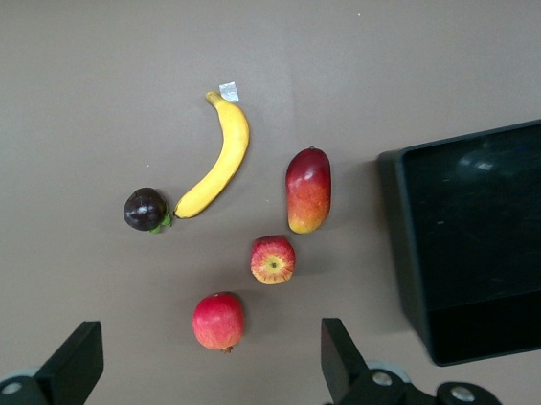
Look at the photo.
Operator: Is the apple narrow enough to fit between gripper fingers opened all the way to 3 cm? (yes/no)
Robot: no
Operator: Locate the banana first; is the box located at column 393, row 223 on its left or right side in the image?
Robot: right
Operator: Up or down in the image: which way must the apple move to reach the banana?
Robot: up
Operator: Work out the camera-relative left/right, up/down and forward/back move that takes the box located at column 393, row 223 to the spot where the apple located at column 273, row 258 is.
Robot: left: 17.0 cm, down: 4.8 cm, back: 1.1 cm
